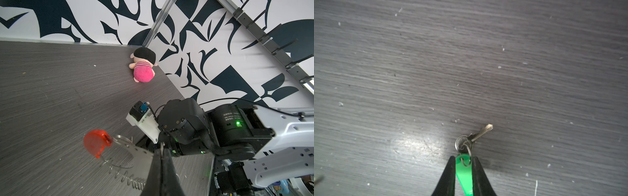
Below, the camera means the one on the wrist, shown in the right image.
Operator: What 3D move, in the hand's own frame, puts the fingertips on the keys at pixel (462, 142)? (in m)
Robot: left: 0.001 m, up: 0.006 m and forward: 0.015 m
